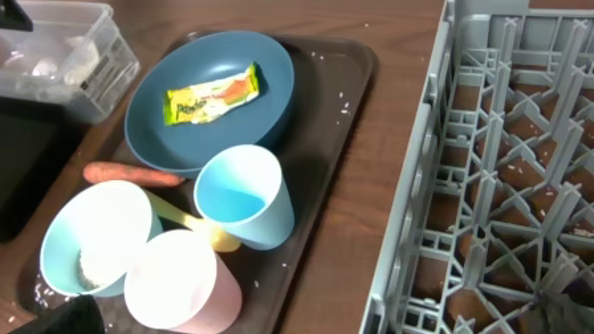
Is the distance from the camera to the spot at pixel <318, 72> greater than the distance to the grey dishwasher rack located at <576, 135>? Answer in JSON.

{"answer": true}

